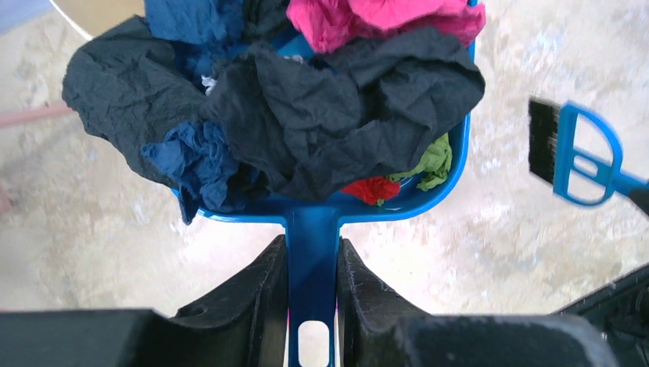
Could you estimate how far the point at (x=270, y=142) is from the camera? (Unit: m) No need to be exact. 0.10 m
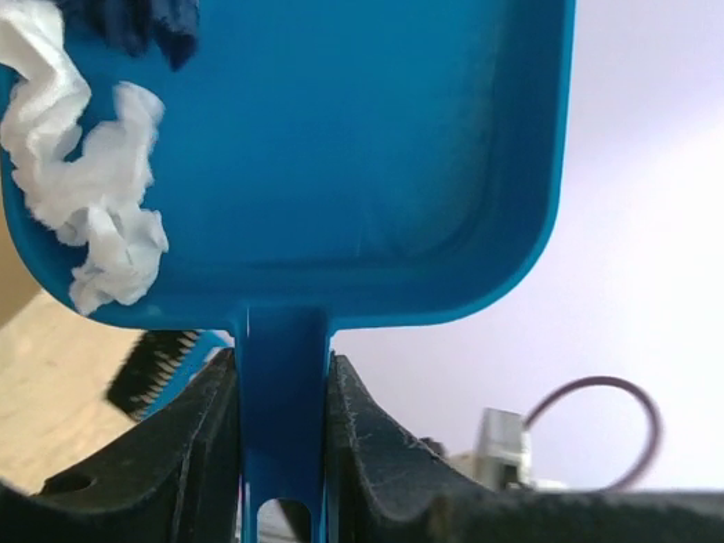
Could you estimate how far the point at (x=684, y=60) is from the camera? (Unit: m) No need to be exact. 0.63 m
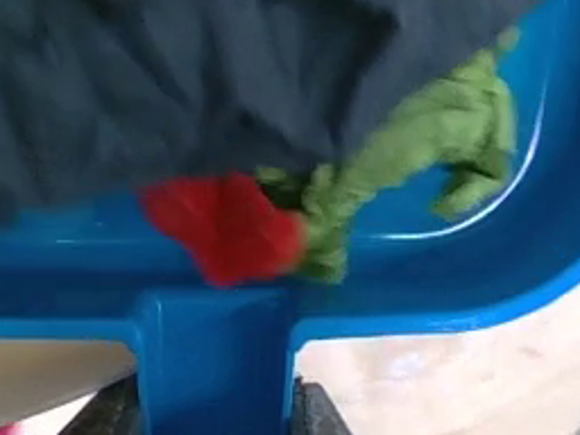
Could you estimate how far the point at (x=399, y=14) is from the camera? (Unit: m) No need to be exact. 0.09 m
